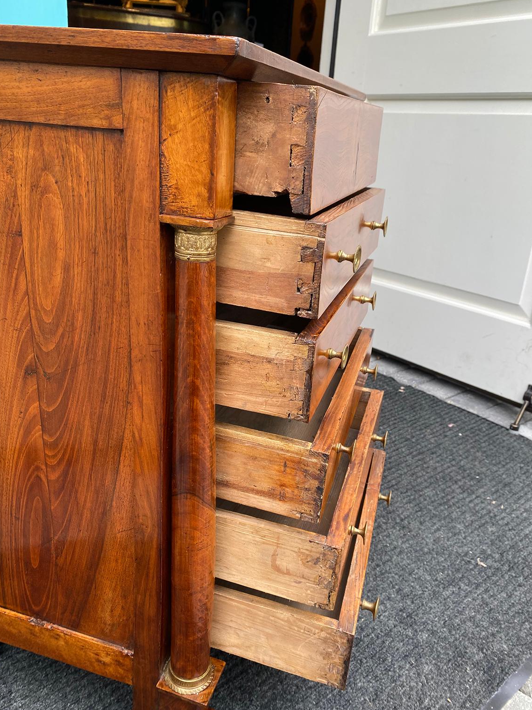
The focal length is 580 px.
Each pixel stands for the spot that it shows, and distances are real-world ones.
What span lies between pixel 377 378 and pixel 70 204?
1.32 meters

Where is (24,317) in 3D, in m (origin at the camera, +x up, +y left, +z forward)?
(0.04, 0.23, 0.56)

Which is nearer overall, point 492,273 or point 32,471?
point 32,471

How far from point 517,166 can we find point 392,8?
22.6 inches

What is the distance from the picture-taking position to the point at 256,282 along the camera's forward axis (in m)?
0.54

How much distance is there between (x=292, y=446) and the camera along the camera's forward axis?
588 millimetres

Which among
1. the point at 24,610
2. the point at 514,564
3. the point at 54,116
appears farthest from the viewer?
the point at 514,564

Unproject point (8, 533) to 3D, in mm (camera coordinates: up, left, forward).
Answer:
(-201, 290, 652)

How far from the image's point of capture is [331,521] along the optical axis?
704 millimetres

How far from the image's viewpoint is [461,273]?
61.9 inches

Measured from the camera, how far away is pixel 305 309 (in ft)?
1.76

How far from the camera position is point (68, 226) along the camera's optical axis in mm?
516

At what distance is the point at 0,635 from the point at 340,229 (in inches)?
24.6

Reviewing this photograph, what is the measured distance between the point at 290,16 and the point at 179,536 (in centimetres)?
284

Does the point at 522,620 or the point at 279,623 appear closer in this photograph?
the point at 279,623

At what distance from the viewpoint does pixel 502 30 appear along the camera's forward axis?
1362 millimetres

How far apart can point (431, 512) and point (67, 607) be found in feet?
2.39

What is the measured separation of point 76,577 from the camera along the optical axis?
0.64m

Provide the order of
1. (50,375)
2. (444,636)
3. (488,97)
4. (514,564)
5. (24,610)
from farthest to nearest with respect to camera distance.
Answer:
(488,97), (514,564), (444,636), (24,610), (50,375)

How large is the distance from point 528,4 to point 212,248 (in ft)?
4.12

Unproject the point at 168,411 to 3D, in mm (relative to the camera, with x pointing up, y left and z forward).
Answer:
(-54, 93, 552)

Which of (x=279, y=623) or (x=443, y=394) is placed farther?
(x=443, y=394)

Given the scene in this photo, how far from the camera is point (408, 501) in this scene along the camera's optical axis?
1.16m
